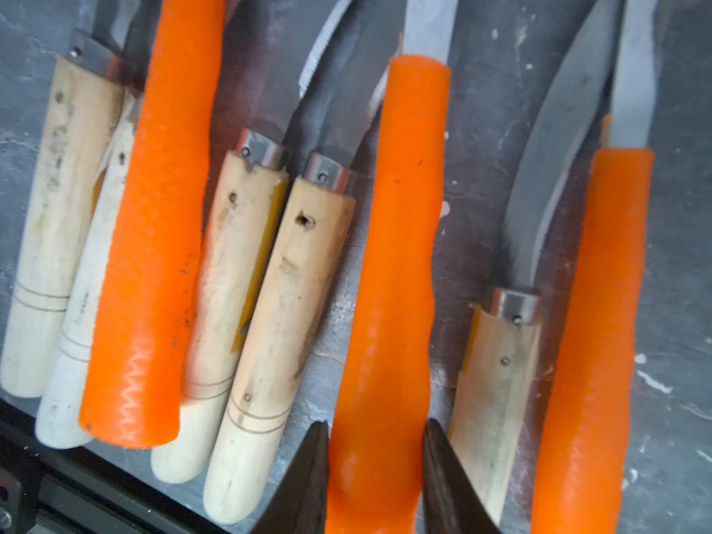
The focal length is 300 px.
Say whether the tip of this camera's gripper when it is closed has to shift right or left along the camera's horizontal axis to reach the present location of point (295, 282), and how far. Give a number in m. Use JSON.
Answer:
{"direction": "left", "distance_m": 0.026}

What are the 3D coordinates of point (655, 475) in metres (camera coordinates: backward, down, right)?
(-0.108, 0.075, 0.116)

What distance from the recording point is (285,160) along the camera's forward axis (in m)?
0.100

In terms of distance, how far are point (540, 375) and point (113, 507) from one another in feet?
0.778

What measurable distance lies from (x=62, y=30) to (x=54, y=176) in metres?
0.054

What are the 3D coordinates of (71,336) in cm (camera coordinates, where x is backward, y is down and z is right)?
(-11.4, 2.3, -10.2)

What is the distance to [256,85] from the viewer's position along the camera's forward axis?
10.5 cm

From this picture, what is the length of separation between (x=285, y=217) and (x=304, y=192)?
0.010 m

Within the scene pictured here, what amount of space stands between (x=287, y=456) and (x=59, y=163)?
0.139m

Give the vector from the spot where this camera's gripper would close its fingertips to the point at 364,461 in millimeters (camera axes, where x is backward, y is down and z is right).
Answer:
(15, -2, -4)

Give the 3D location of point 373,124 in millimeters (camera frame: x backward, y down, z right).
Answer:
(-100, -44, 6)

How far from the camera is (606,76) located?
0.082m

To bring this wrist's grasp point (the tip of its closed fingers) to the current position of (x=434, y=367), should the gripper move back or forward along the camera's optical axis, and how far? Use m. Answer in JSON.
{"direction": "forward", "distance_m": 0.021}

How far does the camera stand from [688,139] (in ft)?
0.270

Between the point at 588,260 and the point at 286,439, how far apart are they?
139 millimetres

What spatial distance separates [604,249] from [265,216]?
0.339 ft

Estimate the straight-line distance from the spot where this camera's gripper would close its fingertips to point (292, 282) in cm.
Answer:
5.3

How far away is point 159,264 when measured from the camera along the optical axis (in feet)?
0.302

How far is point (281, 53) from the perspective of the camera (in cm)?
9.3

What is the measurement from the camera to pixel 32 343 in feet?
0.412

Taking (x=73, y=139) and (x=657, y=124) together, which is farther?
(x=73, y=139)

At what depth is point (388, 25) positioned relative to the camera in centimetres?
8.9

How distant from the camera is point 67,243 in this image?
115 mm

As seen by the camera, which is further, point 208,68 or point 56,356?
point 56,356
